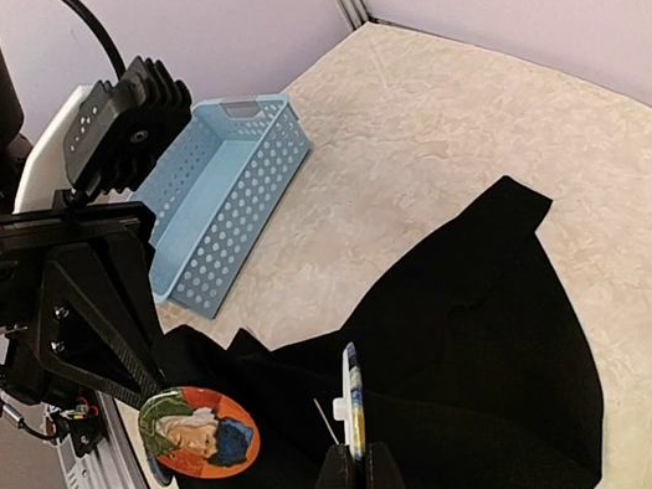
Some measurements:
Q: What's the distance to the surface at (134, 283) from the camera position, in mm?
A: 167 mm
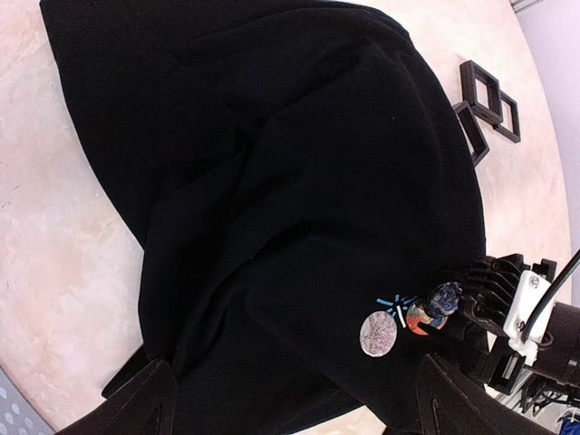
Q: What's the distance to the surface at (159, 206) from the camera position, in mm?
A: 203 mm
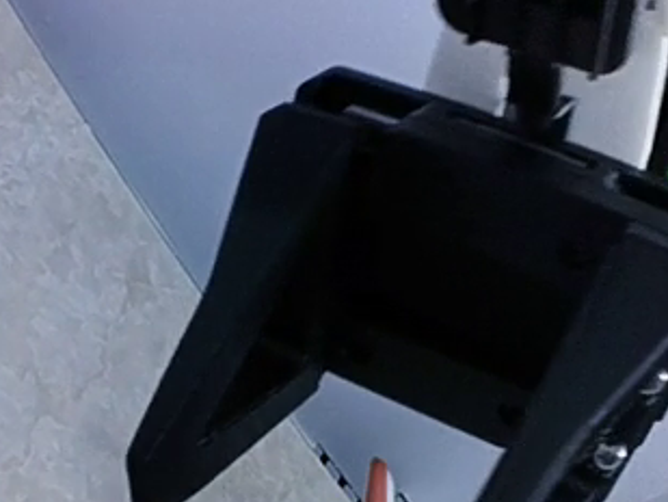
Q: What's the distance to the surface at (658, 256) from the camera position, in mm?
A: 123 mm
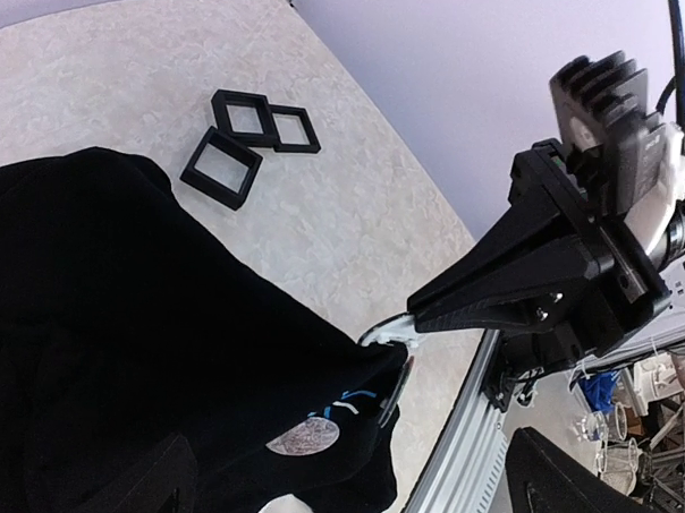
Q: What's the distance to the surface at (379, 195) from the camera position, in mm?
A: 562 mm
